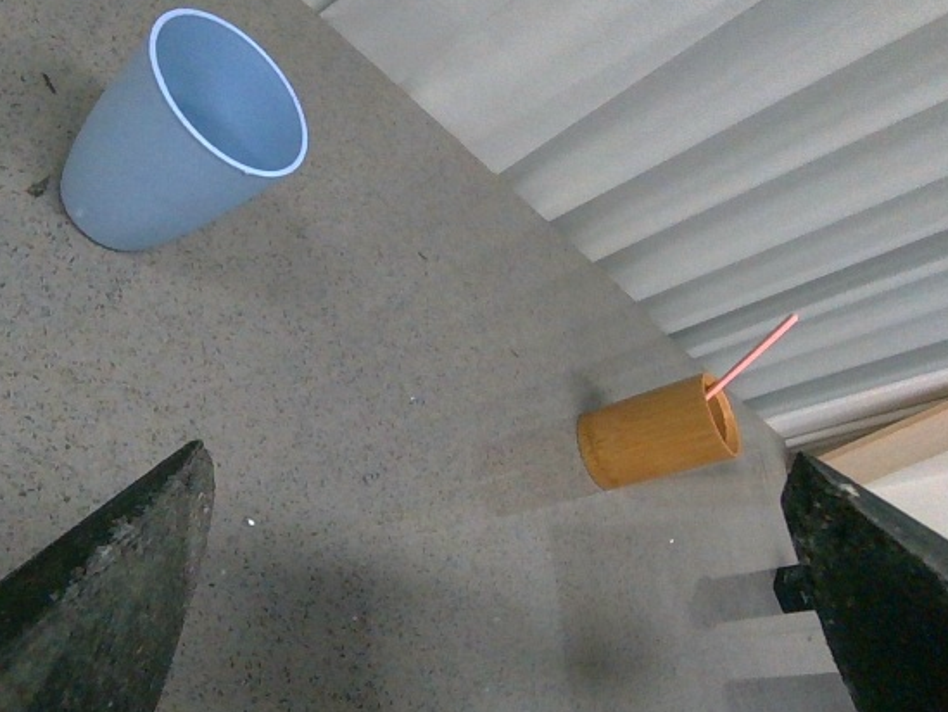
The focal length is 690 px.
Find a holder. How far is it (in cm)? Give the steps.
Pixel: (657, 432)
Edges: (582, 458), (731, 411)
Size in pixels = sqrt((731 - 582)**2 + (458 - 411)**2) = 156 px
Actual size ~ 14.4 cm
Distance from the camera = focal length * actual size / size in pixels = 690 * 14.4 / 156 = 63.7 cm
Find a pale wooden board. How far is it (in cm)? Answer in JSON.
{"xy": [916, 438], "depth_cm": 107.4}
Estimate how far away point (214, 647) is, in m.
0.30
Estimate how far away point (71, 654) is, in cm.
6.7
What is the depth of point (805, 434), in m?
1.22
